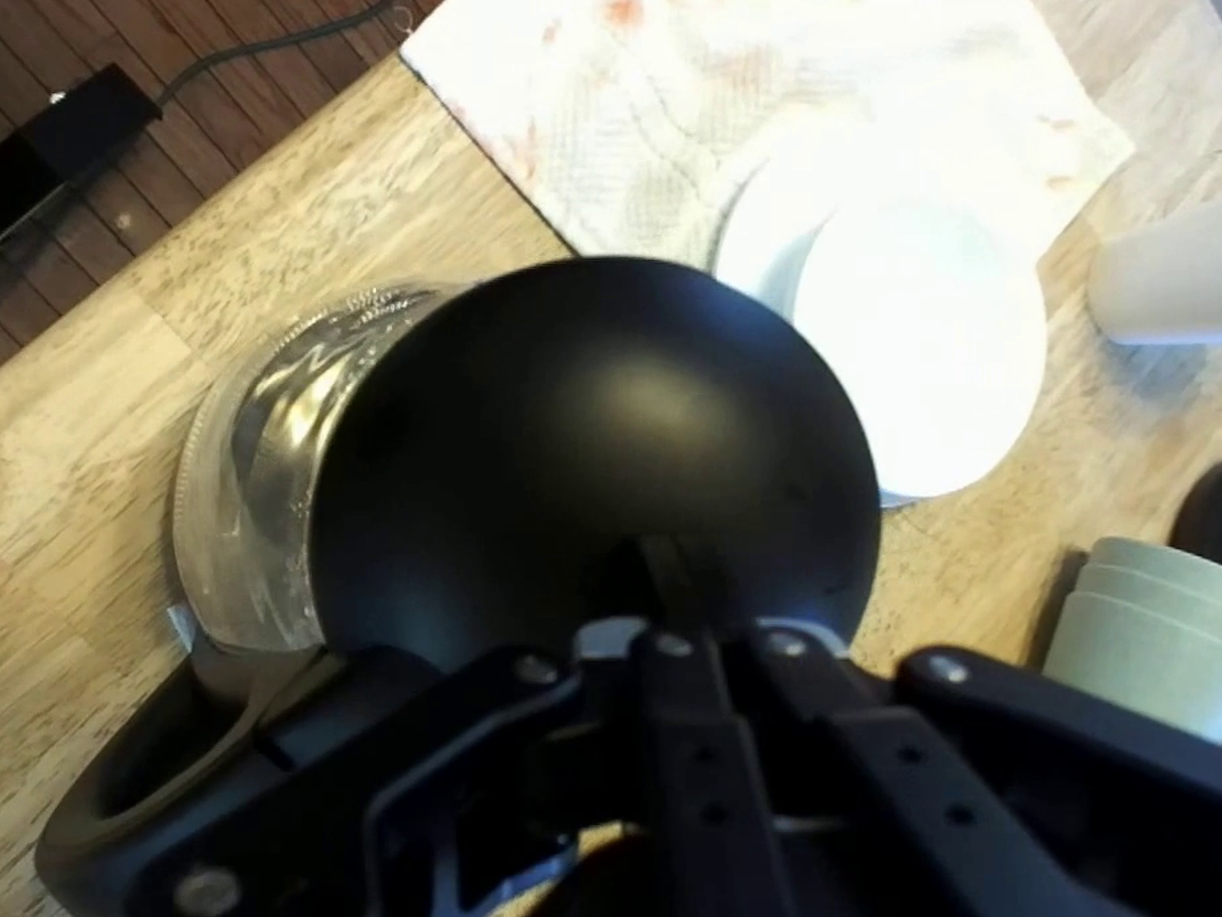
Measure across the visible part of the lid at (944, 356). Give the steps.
True size ≈ 13.2 cm
Edges: (864, 202), (999, 461)
Size in the image = √((999 - 864)² + (461 - 202)²) = 292 px
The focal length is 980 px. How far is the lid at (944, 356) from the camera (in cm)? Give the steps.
Depth = focal length · true size / size in the image = 980 · 13.2 / 292 = 44.3 cm
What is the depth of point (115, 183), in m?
1.176
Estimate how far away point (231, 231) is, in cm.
36.5
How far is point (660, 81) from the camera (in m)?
0.418
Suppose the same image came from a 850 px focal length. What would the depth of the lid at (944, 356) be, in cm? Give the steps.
Depth = focal length · true size / size in the image = 850 · 13.2 / 292 = 38.4 cm
